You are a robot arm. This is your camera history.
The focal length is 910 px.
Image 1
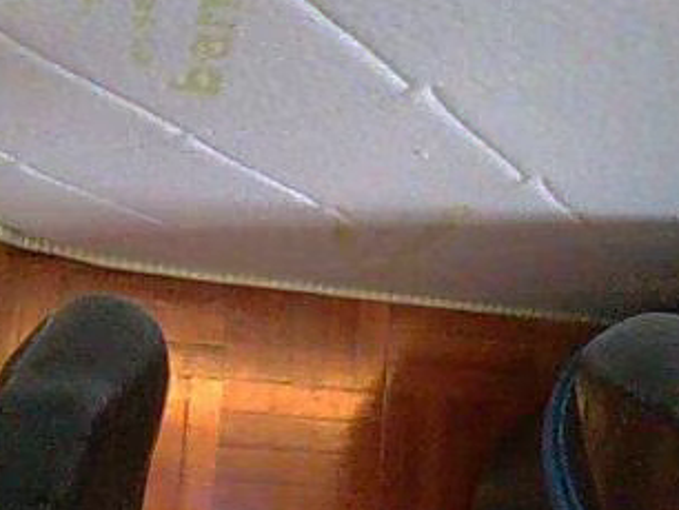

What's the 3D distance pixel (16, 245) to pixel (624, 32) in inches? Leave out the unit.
18.4
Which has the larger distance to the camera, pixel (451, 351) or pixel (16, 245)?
pixel (451, 351)
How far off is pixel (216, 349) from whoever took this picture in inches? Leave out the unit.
26.1
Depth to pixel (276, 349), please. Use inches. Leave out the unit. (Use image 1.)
26.6
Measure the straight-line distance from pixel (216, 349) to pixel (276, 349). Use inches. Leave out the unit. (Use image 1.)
1.8
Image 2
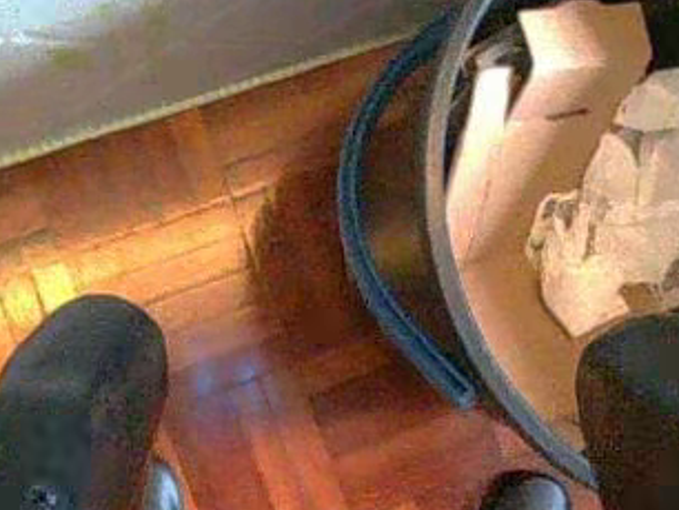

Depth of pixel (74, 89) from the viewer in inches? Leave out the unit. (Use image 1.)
12.0
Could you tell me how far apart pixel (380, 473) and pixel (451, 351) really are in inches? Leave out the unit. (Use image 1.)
4.3
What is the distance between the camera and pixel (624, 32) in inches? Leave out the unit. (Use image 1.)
10.0
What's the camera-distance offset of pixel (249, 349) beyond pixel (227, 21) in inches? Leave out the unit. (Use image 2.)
5.9
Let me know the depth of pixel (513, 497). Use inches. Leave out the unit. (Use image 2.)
25.4
